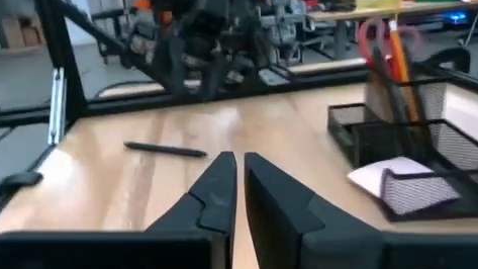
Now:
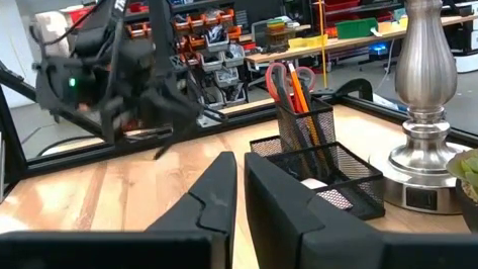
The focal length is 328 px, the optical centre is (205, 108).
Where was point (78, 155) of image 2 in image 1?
[137, 100]
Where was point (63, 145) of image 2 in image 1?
[119, 87]
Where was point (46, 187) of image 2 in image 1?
[106, 129]
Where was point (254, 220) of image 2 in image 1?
on the gripper
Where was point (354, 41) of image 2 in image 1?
[433, 6]
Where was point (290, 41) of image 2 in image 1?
[358, 1]
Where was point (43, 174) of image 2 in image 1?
[103, 115]
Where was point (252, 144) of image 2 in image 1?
[330, 109]
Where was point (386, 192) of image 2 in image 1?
out of view
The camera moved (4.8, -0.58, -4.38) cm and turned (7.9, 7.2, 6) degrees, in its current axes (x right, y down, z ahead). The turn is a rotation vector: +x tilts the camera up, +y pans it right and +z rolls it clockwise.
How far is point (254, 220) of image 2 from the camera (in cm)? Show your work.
Match in image 1: it moves with the camera, so can't triangulate
Depth ~ 9.0 cm
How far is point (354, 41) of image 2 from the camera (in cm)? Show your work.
Match in image 1: (433, 6)
Lens distortion: small
Without the rotation = (433, 6) rotated by (-7.9, -7.2, -6) degrees = (362, 41)
Disparity in x = 362 - 354 = 8 px, too small to triangulate
Depth ~ 237.4 cm
